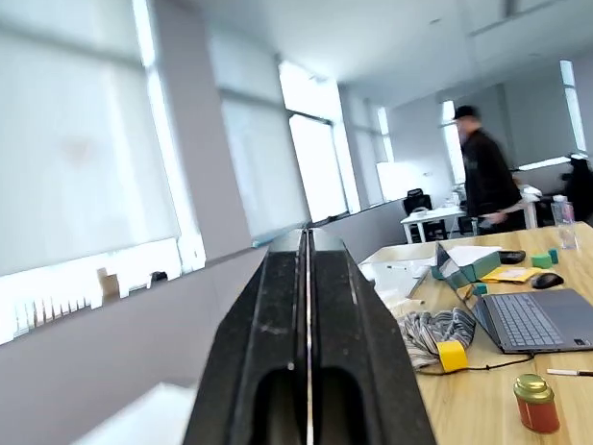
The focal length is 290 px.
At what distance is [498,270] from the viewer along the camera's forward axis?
1.175 metres

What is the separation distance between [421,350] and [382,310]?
28.77 inches

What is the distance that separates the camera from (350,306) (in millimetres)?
63

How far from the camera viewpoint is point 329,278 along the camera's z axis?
6.7cm

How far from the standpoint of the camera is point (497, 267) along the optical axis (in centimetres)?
120.8

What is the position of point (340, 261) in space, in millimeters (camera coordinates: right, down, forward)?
(11, 10, 71)

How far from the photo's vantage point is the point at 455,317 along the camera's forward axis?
2.576ft

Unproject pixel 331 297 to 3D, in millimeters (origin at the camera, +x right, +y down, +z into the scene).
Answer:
(8, 16, 64)

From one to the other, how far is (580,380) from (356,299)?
73.2cm

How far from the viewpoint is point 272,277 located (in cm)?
6.8

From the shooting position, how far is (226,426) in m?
0.051

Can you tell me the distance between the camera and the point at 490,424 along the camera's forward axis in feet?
1.561

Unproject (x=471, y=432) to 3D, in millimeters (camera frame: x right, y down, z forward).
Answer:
(289, 348, 469)

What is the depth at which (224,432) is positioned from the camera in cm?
5.1
